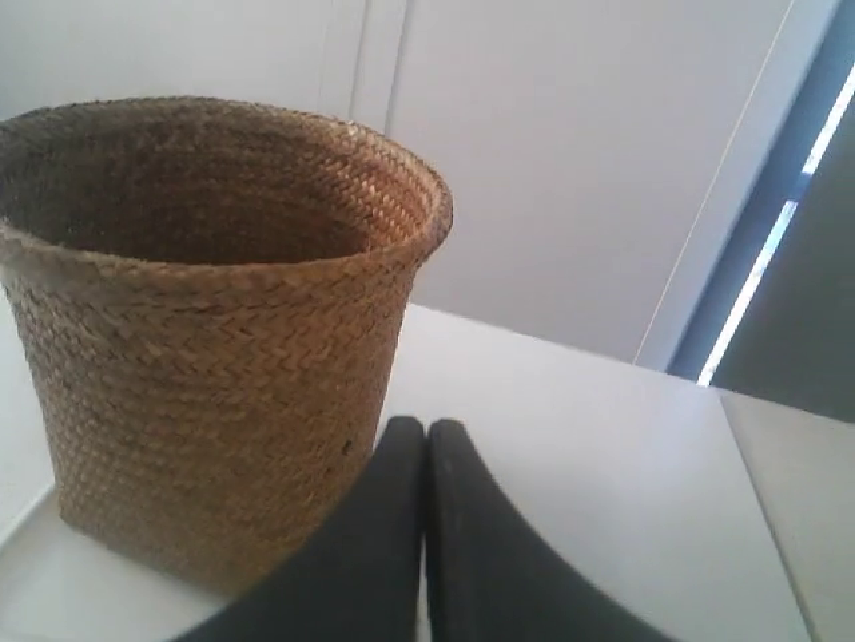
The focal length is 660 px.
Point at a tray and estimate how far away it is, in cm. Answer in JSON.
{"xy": [27, 569], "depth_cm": 39.4}
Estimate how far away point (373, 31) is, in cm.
97.4
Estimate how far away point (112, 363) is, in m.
0.303
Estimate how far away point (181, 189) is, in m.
0.472
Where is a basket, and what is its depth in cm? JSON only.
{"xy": [215, 335], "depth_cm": 28.8}
